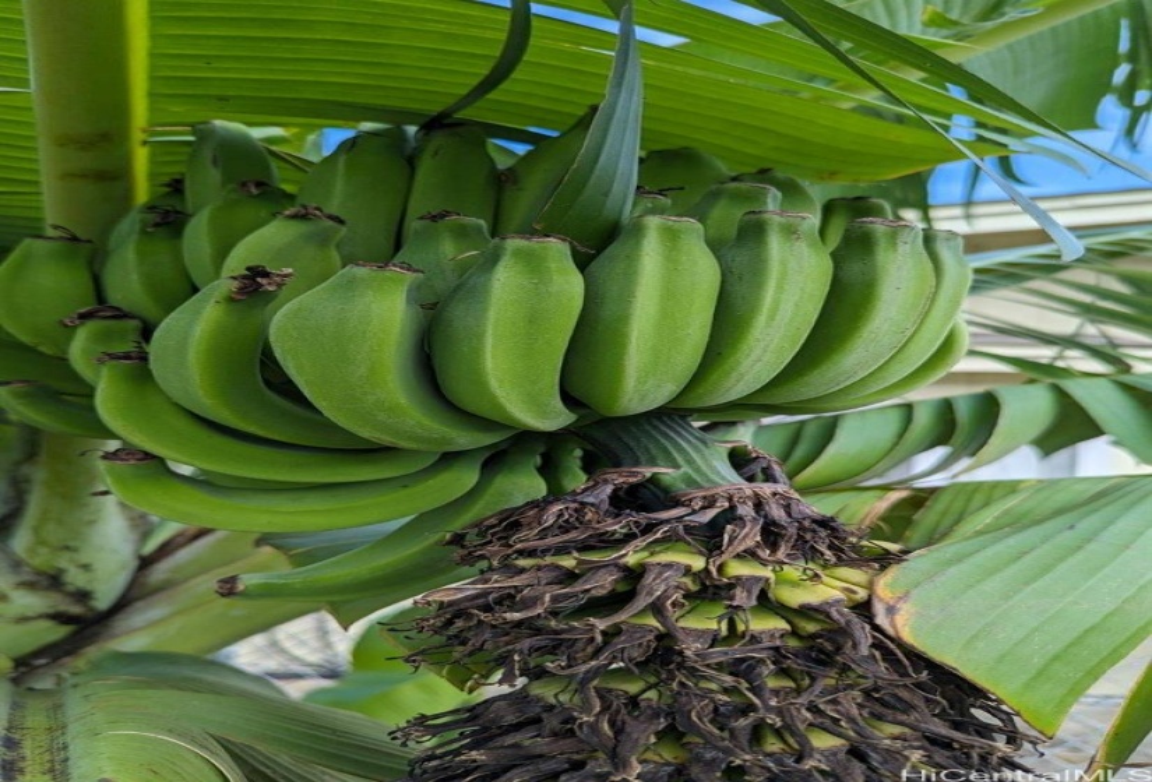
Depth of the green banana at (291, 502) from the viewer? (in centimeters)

65.3 cm

